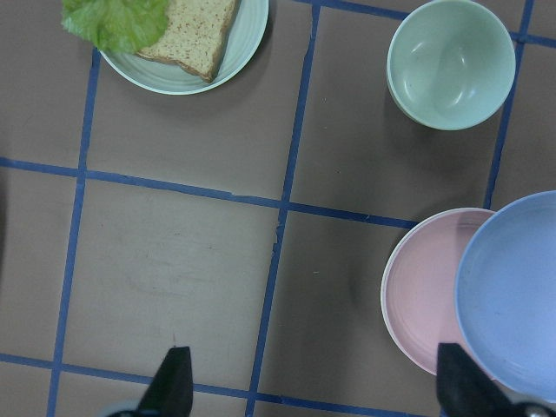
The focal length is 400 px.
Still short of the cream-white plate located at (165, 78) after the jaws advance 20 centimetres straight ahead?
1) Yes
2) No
1
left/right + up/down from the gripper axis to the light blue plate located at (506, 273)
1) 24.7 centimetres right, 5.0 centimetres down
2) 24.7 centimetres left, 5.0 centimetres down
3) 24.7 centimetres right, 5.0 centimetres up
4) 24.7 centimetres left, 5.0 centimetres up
1
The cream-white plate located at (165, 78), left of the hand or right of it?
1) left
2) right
1
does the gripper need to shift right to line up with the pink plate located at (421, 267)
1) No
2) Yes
2
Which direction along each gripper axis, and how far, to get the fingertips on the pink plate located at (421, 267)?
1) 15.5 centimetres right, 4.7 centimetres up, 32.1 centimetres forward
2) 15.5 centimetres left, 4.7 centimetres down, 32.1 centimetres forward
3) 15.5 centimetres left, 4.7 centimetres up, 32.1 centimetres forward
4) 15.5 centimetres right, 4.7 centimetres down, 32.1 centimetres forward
4
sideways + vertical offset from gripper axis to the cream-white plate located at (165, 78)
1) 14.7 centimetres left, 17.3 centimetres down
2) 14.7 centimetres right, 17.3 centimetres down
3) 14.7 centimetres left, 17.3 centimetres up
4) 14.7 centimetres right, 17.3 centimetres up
3
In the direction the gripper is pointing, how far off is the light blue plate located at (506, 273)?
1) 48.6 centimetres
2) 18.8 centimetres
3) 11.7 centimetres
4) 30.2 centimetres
4
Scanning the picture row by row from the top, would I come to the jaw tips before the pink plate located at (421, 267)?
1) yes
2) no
2
